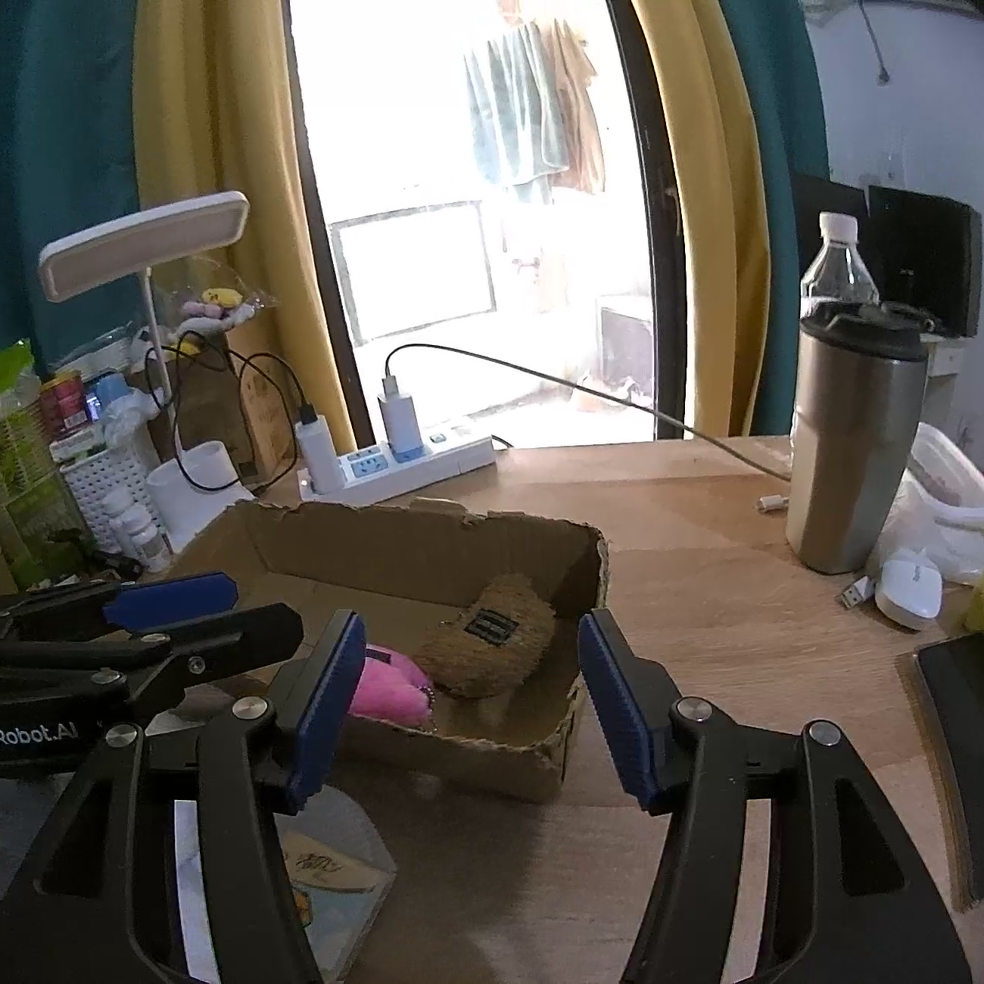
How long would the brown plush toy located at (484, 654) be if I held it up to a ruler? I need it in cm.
6.8
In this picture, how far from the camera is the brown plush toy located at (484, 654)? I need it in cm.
21.2
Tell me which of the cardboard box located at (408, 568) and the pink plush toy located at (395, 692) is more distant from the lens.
cardboard box
